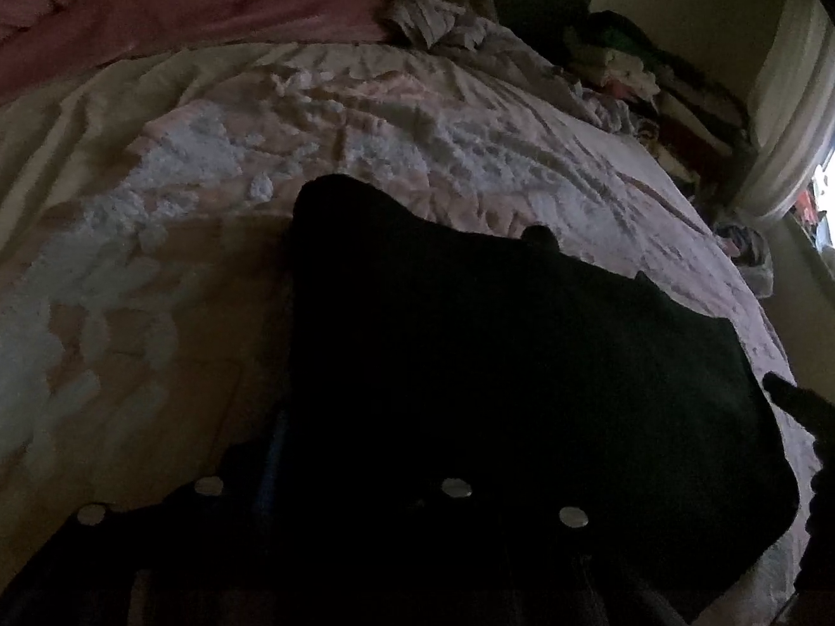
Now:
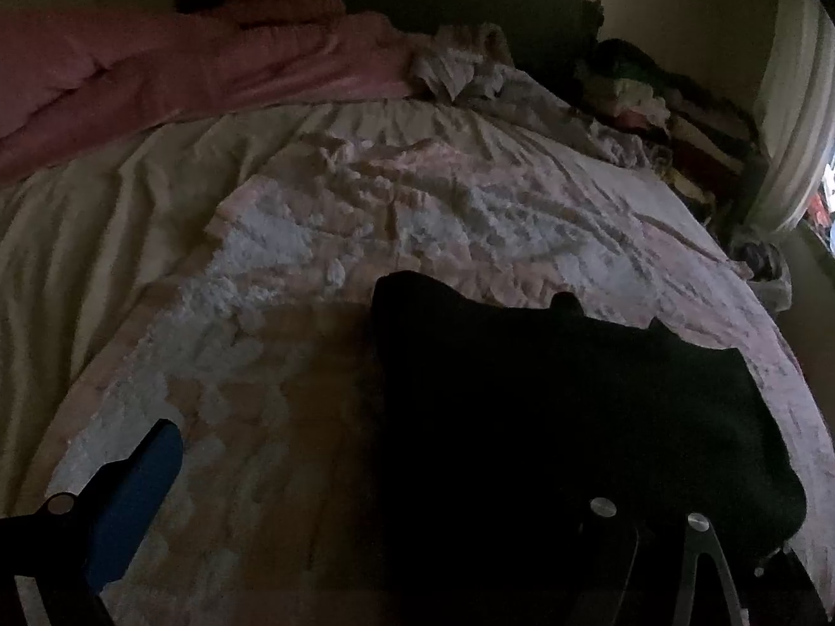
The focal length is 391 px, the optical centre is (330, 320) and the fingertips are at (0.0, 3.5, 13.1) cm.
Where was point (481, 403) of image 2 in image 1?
[425, 334]
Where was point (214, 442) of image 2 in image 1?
[89, 380]
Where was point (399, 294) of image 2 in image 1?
[326, 197]
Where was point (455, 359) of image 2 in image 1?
[393, 277]
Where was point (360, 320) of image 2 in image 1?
[277, 237]
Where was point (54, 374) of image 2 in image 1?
out of view
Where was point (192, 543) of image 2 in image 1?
[51, 498]
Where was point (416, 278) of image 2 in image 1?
[352, 183]
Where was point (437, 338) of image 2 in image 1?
[371, 250]
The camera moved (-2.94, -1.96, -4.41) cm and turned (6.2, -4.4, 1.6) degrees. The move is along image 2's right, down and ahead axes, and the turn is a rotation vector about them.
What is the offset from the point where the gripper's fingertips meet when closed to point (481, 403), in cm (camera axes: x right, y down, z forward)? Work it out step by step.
Same point in image 1: (425, 334)
Lens distortion: too large to triangulate
Depth by eye ~ 17.3 cm
Right of the camera ~ 7.2 cm
Down from the camera ~ 4.0 cm
Offset = (right, down, depth) - fingertips = (7.2, 4.0, 17.3) - (0.0, 3.5, 13.1) = (7.2, 0.5, 4.2) cm
If I closed now, would that point be between the fingertips? no
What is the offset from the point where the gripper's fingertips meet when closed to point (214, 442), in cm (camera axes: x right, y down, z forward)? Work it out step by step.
Same point in image 1: (89, 380)
Lens distortion: too large to triangulate
Depth by eye ~ 18.5 cm
Right of the camera ~ -5.9 cm
Down from the camera ~ 6.2 cm
Offset = (right, down, depth) - fingertips = (-5.9, 6.2, 18.5) - (0.0, 3.5, 13.1) = (-5.9, 2.7, 5.4) cm
If I closed now, would that point be between the fingertips? no
